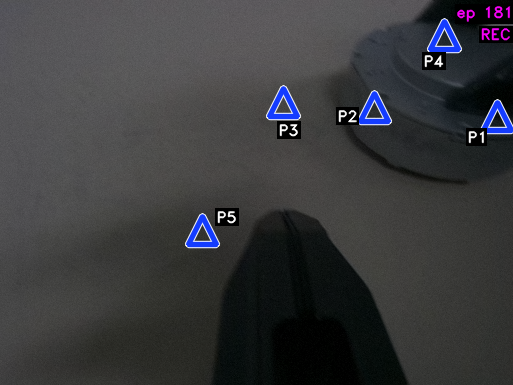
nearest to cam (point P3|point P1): point P1
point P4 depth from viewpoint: 0.154 m
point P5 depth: 0.124 m
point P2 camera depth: 0.137 m
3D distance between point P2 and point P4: 0.060 m
